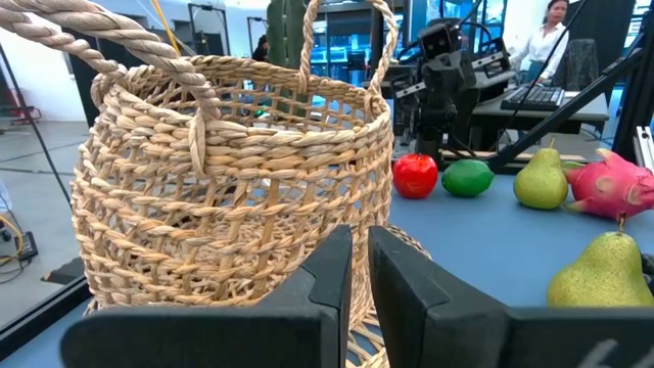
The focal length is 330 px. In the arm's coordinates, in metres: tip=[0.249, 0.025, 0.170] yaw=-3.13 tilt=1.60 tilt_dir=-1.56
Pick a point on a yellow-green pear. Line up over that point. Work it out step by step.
Yellow-green pear: pixel (600, 281)
Spot straight below the gripper: below the picture
Error right in the picture ~ 0.213 m
Error up in the picture ~ 0.139 m
Picture right, in the arm's axes = (cos(yaw), sin(yaw)) = (cos(-3.13), sin(-3.13)) = (-1.000, -0.012)
Picture up, in the arm's axes = (-sin(yaw), cos(yaw)) = (0.012, -1.000)
Move = error right * picture right + error up * picture up = 0.213 * (-1.000, -0.012) + 0.139 * (0.012, -1.000) = (-0.211, -0.142) m
Target = tip + move = (0.249, 0.025) + (-0.211, -0.142) = (0.038, -0.117) m
Length of the move = sqrt((-0.211)**2 + (-0.142)**2) = 0.254 m
Lined up before moving (within 0.02 m)? 0.254 >= 0.02, so no
